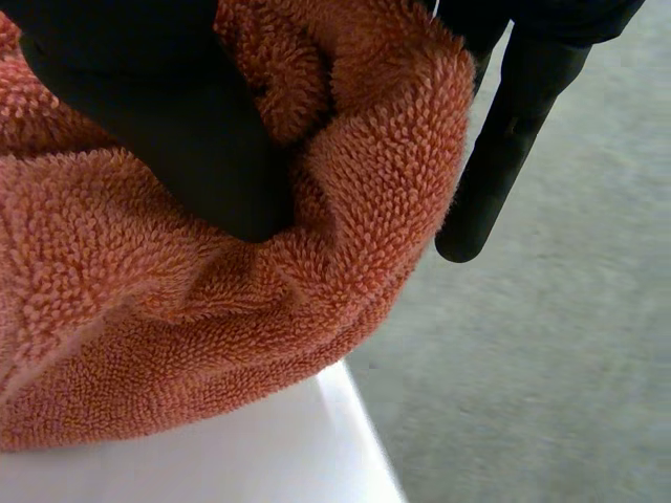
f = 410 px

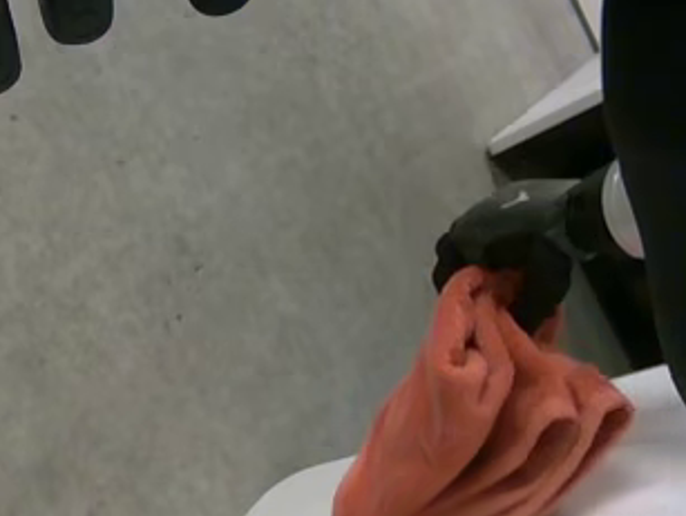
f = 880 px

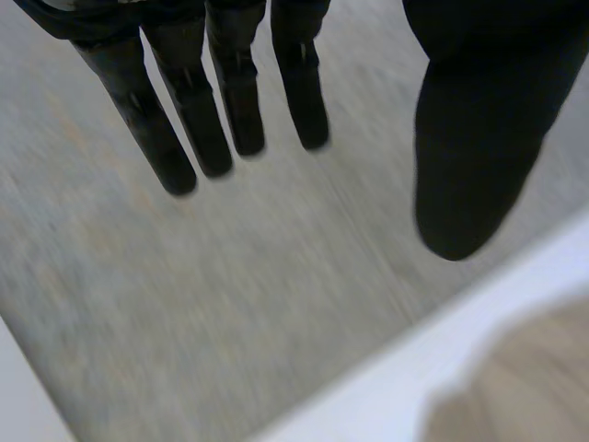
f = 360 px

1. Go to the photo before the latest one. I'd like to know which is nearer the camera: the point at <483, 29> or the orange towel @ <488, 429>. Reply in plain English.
Of the point at <483, 29> and the orange towel @ <488, 429>, the camera is closer to the orange towel @ <488, 429>.
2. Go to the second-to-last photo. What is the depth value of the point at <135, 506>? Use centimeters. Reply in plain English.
The photo places the point at <135, 506> at a depth of 78.7 cm.
